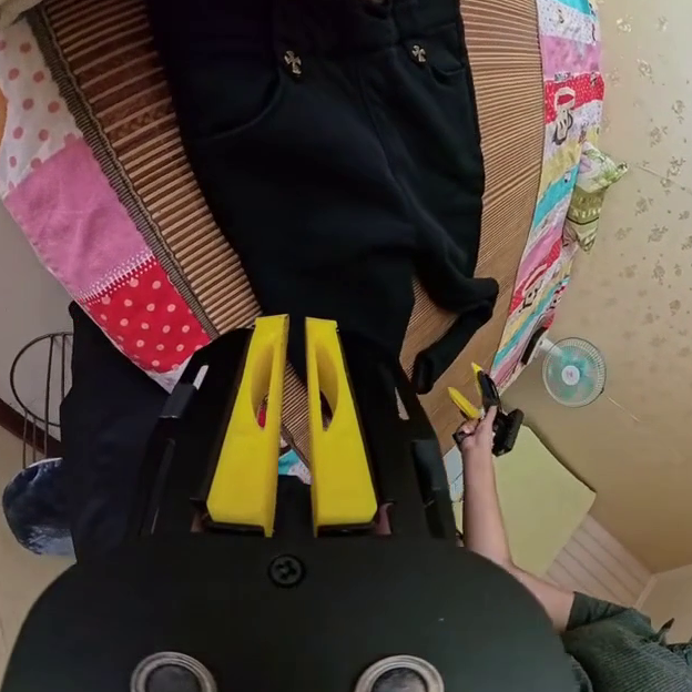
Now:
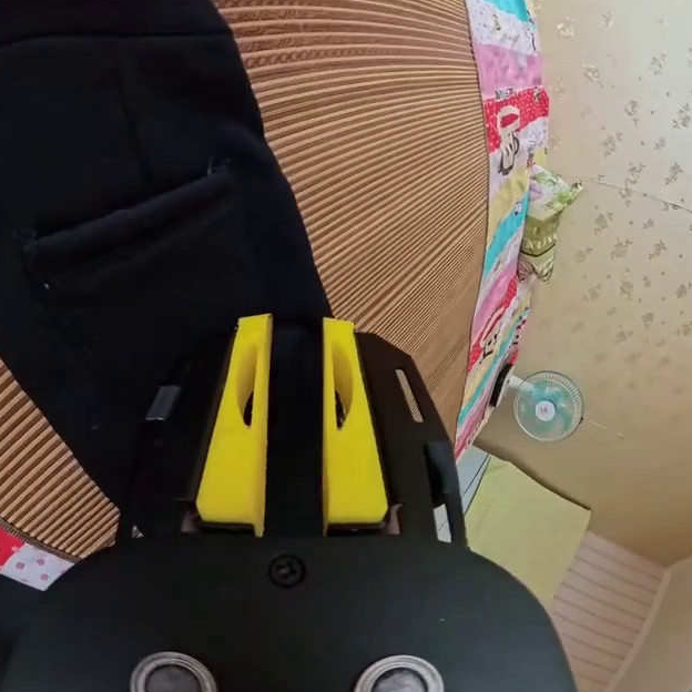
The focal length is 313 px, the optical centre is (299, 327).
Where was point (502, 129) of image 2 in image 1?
[558, 106]
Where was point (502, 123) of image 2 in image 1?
[559, 101]
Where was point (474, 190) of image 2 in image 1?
[530, 152]
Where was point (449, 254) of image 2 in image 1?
[506, 198]
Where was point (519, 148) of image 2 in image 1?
[573, 124]
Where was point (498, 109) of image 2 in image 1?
[556, 89]
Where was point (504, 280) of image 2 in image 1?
[549, 239]
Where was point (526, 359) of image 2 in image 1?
[560, 324]
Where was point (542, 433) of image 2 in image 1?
[565, 396]
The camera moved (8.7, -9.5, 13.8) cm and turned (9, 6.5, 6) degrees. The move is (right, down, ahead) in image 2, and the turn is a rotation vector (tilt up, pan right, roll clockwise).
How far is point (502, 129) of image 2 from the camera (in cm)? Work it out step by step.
Match in image 1: (558, 106)
Lens distortion: too large to triangulate
Depth by eye ≈ 49.3 cm
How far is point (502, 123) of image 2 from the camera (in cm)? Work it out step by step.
Match in image 1: (559, 101)
Lens distortion: too large to triangulate
Depth by eye ≈ 48.6 cm
